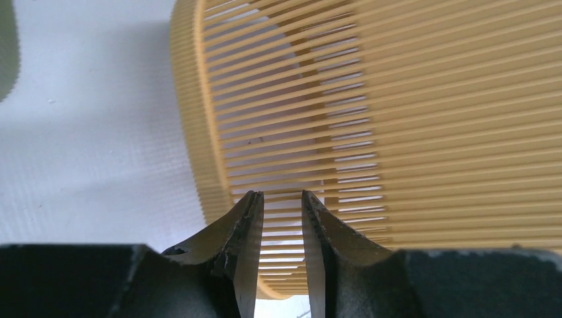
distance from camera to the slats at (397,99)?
14.2 centimeters
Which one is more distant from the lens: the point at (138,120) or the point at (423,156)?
the point at (138,120)
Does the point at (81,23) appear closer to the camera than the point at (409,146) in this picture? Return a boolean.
false
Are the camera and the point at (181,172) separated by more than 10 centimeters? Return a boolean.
true
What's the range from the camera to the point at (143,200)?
28.1 centimeters
